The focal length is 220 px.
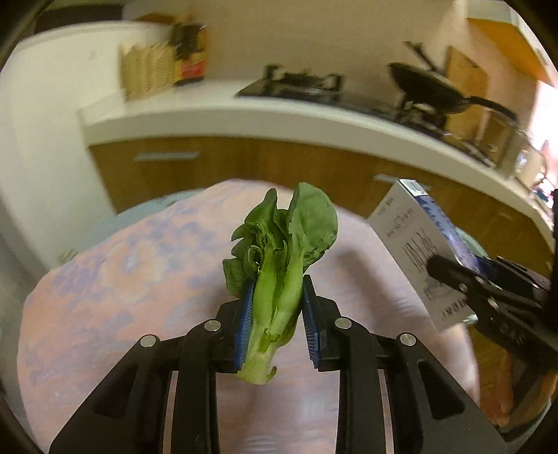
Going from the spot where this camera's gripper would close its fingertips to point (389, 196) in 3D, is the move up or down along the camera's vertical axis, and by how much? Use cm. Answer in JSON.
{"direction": "up", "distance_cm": 6.6}

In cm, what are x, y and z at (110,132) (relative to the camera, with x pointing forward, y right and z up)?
(30.5, -35.1, 20.5)

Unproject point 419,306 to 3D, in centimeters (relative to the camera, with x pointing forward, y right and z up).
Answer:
(20.9, 17.0, -9.2)

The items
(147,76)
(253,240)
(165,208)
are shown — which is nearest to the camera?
(253,240)

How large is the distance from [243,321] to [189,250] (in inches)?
6.93

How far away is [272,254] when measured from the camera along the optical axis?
11.3cm

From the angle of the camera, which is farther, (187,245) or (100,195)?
(100,195)

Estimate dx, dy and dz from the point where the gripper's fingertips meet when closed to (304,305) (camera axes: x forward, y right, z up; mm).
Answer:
(-34, 12, 0)

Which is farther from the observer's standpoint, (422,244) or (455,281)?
(422,244)

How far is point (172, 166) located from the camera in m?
0.385

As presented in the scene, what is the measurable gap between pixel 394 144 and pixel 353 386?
387 mm

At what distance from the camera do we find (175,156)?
36.4 centimetres

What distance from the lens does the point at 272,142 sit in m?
0.353

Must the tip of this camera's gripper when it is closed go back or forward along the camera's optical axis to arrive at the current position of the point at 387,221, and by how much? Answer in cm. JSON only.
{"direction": "forward", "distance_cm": 4.4}

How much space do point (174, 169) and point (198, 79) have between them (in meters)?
0.489

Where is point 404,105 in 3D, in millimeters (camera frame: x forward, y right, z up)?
(522, 406, 408)

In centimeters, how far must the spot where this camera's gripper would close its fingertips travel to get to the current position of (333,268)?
12.5

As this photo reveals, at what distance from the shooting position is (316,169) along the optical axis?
390 millimetres

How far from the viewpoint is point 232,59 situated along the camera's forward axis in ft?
2.131

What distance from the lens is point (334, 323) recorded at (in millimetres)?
75

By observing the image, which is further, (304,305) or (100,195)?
(100,195)

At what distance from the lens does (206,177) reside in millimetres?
408

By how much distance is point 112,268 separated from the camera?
0.196 m

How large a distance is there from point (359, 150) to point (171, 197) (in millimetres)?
321

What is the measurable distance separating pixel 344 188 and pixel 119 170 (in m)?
0.508

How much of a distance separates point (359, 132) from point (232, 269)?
0.309 meters

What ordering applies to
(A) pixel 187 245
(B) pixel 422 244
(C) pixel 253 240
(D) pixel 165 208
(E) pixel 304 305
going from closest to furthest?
(E) pixel 304 305
(C) pixel 253 240
(B) pixel 422 244
(A) pixel 187 245
(D) pixel 165 208
